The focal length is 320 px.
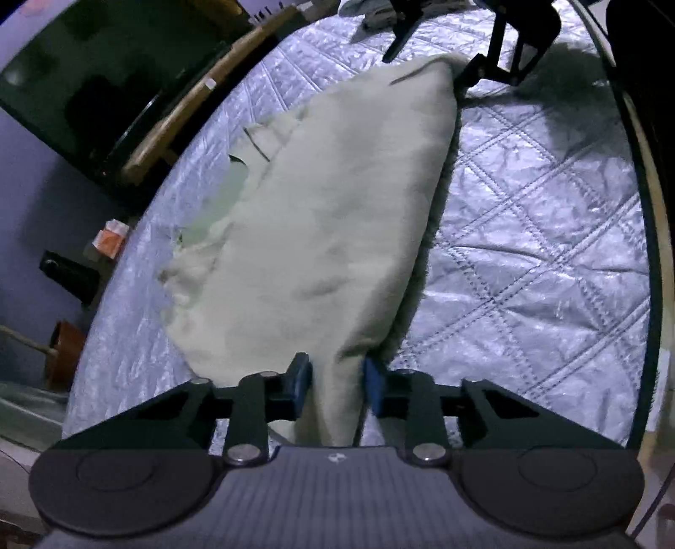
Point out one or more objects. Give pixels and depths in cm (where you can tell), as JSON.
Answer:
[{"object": "silver quilted cover", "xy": [527, 236], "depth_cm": 14.4}, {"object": "wooden stand", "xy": [190, 101], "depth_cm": 88.2}, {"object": "dark screen", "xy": [85, 71]}, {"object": "pale cream-green garment", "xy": [320, 236], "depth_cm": 19.4}]

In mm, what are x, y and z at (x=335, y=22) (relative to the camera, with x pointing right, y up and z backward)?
(0, 581, -511)

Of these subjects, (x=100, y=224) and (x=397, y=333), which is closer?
(x=397, y=333)

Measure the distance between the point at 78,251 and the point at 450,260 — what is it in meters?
1.43

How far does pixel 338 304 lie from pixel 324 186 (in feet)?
0.30

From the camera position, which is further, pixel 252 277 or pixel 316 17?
pixel 316 17

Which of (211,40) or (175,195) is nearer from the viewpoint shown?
(175,195)

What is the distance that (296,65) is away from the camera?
1.459 feet

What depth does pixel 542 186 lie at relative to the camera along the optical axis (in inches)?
5.92

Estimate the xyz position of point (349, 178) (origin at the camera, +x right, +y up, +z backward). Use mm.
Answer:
(9, 72, -200)

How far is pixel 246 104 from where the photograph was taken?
0.46 meters

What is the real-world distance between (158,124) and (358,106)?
3.421 feet

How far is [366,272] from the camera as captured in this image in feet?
0.53

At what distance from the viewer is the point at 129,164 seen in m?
0.86

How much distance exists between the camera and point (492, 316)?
0.456 ft

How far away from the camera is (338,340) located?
15.1cm

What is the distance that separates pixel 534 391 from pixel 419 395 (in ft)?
0.23

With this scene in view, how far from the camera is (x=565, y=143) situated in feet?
0.49
